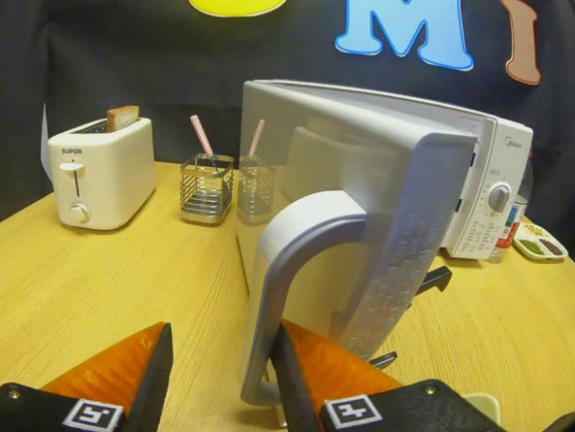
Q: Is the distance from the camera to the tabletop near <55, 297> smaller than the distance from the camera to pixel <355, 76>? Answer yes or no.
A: yes
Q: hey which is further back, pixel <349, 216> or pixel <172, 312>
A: pixel <172, 312>
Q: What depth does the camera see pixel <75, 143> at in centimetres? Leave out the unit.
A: 36
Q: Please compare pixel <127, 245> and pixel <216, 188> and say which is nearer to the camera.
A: pixel <127, 245>
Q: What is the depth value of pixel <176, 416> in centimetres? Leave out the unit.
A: 19
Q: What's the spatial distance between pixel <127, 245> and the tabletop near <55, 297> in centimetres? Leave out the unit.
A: 15
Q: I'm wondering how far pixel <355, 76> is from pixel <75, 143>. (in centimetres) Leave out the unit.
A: 63
